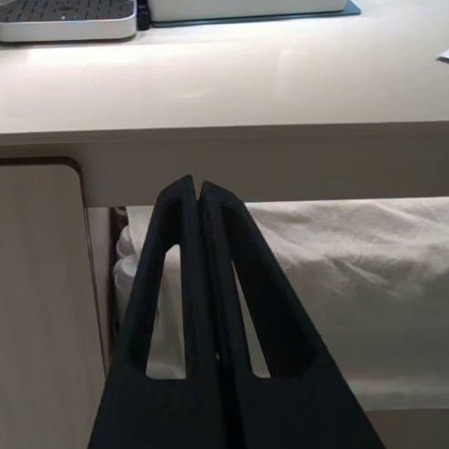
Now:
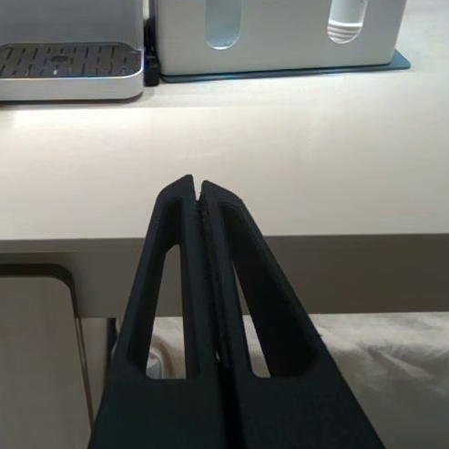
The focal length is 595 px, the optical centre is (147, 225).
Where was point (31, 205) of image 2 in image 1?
[47, 111]
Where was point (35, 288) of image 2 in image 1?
[50, 174]
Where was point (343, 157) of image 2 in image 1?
[297, 75]
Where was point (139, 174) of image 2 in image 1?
[134, 91]
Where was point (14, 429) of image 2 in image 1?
[32, 313]
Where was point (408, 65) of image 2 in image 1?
[359, 11]
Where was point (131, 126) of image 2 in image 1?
[127, 59]
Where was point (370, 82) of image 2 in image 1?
[326, 25]
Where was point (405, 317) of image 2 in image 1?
[365, 234]
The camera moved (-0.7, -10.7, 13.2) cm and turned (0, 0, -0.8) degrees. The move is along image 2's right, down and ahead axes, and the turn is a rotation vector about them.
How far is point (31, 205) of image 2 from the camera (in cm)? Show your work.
Same point in image 1: (47, 111)
Lens distortion: small
Without the rotation = (47, 111) rotated by (0, 0, 0.8) degrees = (49, 110)
Parallax in y = 110 - 205 = -95 px
Pixels from centre = 110 - 225 = -115 px
Depth = (focal length · move down - pixels from centre · move ahead) / parallax = (595 · (-10.7) - (-115) · 13.2) / (-95) = (-6366.5 - (-1518)) / (-95) = -4848.5 / (-95) = 51.0 cm
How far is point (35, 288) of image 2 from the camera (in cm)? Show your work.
Same point in image 1: (50, 174)
Lens distortion: small
Without the rotation = (50, 174) rotated by (0, 0, 0.8) degrees = (51, 173)
Parallax in y = 173 - 288 = -115 px
Pixels from centre = 173 - 225 = -52 px
Depth = (focal length · move down - pixels from centre · move ahead) / parallax = (595 · (-10.7) - (-52) · 13.2) / (-115) = (-6366.5 - (-686.4)) / (-115) = -5680.1 / (-115) = 49.4 cm
